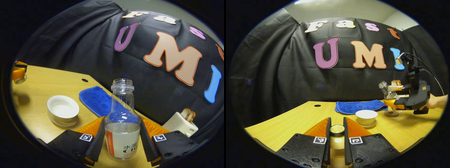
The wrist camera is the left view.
- point <101, 136> camera depth: 75 millimetres
- farther target (point <157, 115>, point <170, 59>): point <157, 115>
- point <124, 63>-point <112, 137> closer to camera: point <112, 137>
- depth at point <158, 112>: 337 millimetres
- distance between point <170, 59> and point <101, 136>: 500 millimetres
